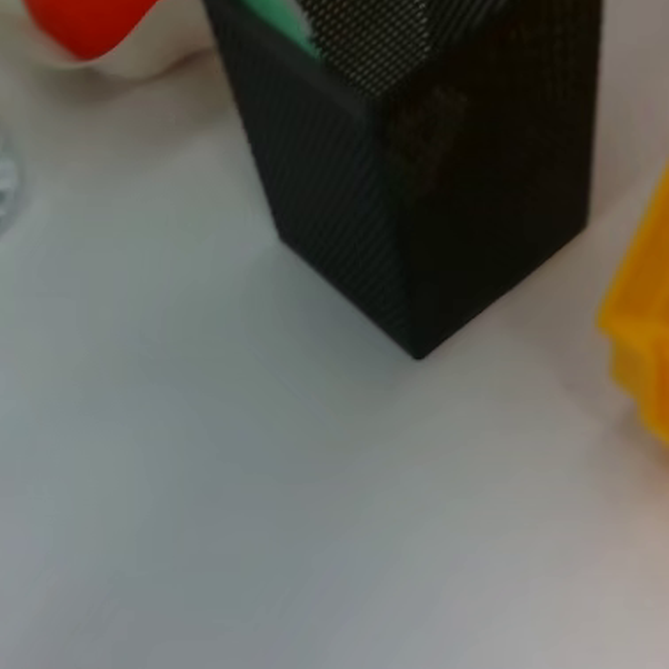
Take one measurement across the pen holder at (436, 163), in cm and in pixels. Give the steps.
Physical size ≈ 9.6 cm
Edges: (257, 173), (590, 173)
Apparent size = 590 - 257 = 333 px
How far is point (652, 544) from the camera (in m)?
0.284
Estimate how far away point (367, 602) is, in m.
0.294
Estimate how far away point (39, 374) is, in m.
0.357
